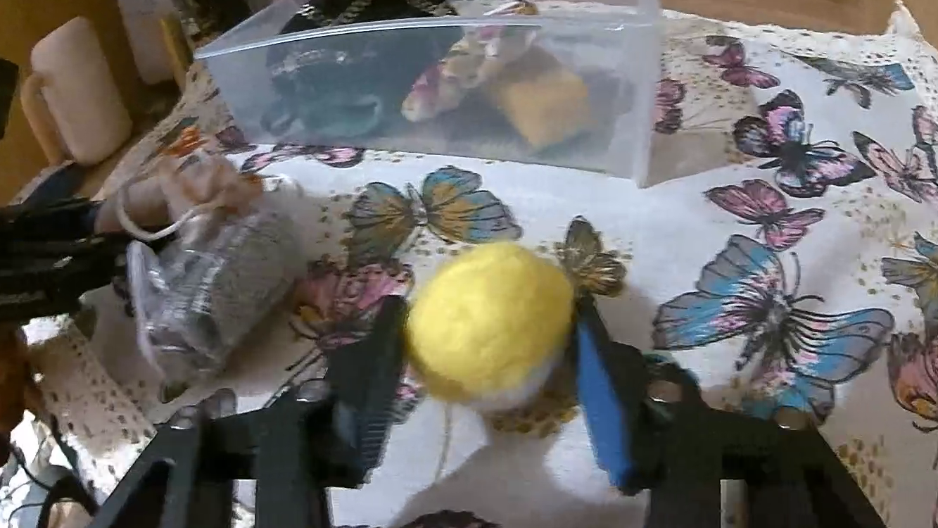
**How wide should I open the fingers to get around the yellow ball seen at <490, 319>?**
about 4.0 cm

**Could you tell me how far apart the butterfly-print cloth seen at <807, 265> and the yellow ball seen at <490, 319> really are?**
about 11.6 cm

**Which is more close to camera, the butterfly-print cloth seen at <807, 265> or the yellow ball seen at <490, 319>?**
the yellow ball

